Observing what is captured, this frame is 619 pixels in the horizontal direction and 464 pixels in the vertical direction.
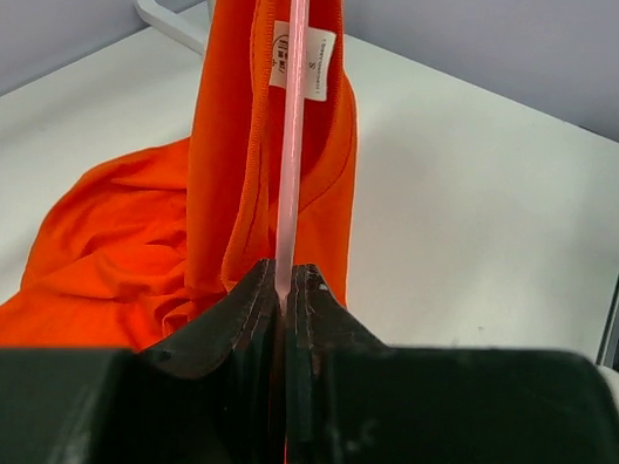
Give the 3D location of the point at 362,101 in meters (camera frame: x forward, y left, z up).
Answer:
(0.608, -0.071, 0.175)

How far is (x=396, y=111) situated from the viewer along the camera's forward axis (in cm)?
60.1

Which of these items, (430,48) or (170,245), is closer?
(170,245)

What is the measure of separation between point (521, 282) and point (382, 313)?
0.144m

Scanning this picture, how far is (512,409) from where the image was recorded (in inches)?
1.23

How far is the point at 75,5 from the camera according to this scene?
2.012 ft

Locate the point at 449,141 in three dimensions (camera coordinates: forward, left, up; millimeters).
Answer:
(570, -174, 113)

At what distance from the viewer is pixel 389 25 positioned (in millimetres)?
728

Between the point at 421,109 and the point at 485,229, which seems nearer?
the point at 485,229

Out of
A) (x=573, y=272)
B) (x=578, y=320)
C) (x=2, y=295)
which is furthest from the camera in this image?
(x=573, y=272)

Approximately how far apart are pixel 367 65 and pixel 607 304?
0.439 meters

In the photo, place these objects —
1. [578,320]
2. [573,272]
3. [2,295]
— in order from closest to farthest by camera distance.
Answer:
1. [2,295]
2. [578,320]
3. [573,272]

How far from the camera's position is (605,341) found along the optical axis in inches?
15.92

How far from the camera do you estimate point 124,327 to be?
0.360 m

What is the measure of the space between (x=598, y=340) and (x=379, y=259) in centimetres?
20.4

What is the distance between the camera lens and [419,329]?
15.72 inches

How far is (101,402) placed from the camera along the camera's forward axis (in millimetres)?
35

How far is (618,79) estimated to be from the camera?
591 millimetres

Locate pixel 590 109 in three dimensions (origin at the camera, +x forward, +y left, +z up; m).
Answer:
(0.635, -0.392, 0.171)

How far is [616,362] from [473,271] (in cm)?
13.6

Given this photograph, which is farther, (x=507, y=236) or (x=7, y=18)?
(x=7, y=18)

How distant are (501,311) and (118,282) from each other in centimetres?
33.3

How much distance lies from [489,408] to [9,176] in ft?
1.814
